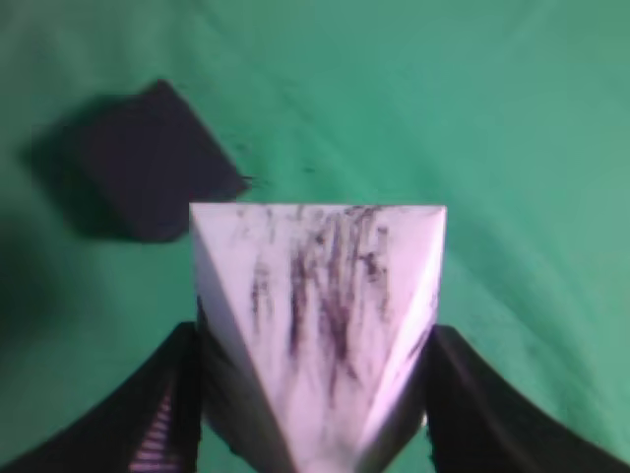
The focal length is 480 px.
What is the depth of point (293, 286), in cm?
9.5
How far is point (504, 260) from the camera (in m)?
0.328
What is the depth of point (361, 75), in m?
0.329
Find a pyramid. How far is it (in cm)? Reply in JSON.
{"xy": [318, 295], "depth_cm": 9.5}
